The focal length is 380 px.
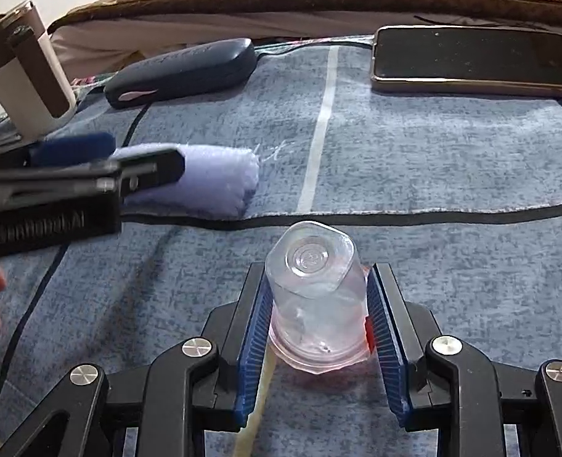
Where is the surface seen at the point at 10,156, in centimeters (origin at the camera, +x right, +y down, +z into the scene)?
(-14.8, -3.3, 16.6)

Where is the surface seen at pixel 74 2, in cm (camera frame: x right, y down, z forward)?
(-87.3, -87.9, 118.3)

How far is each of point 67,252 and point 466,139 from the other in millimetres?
245

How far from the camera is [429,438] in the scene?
0.354ft

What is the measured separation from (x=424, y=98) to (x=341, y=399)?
0.593 ft

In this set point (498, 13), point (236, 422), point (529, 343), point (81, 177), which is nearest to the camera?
point (236, 422)

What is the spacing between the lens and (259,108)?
24.5cm

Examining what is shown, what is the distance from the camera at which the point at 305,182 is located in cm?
19.4

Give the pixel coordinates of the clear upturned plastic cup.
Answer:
(315, 297)

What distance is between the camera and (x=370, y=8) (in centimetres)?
47.3

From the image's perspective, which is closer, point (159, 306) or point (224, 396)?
point (224, 396)

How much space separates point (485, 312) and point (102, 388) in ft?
0.42

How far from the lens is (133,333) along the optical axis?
16.8cm

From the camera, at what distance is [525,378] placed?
6.5 centimetres

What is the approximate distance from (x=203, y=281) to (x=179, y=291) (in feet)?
0.04

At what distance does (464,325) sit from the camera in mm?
127

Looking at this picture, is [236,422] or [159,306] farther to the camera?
[159,306]

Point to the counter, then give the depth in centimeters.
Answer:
(479, 168), 16.7 centimeters

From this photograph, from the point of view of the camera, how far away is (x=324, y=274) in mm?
107
